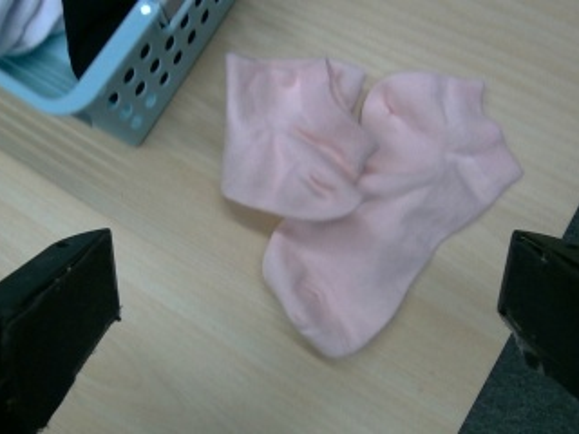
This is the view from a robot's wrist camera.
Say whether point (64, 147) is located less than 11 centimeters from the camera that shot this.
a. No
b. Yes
a. No
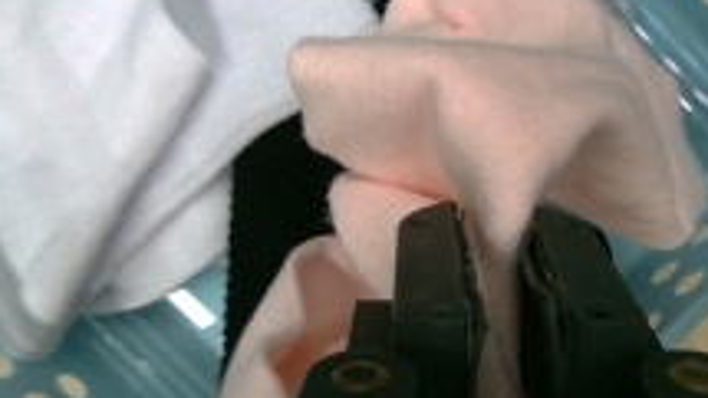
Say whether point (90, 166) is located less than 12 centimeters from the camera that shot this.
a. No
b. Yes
a. No
